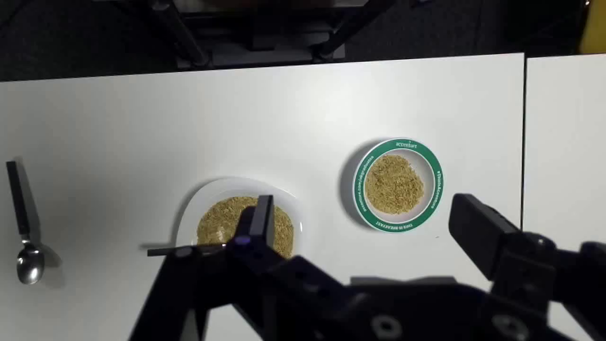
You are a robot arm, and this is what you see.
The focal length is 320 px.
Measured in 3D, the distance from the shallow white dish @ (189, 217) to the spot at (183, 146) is 4.6 in.
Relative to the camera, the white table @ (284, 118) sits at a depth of 21.7 in.
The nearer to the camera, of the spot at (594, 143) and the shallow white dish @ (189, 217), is the shallow white dish @ (189, 217).
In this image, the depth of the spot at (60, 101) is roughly 19.4 in.
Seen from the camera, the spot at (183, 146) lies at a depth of 20.8 in.
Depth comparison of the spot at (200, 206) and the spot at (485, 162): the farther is the spot at (485, 162).
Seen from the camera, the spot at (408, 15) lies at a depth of 53.0 in.
